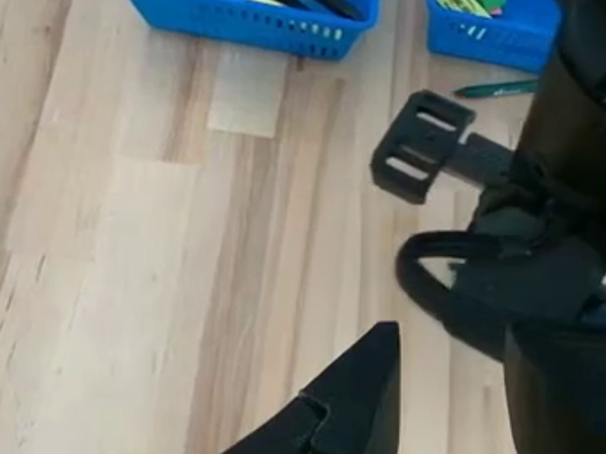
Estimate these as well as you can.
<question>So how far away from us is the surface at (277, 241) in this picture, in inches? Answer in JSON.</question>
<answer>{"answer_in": 13.9}</answer>
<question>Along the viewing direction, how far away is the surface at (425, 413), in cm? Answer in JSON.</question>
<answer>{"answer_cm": 32.6}</answer>
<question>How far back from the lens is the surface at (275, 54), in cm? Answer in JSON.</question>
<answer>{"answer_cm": 39.3}</answer>
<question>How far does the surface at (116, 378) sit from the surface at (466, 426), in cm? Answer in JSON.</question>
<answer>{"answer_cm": 19.6}</answer>
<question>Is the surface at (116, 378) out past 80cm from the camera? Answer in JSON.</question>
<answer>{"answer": false}</answer>
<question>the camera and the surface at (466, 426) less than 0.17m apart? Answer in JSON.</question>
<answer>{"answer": false}</answer>
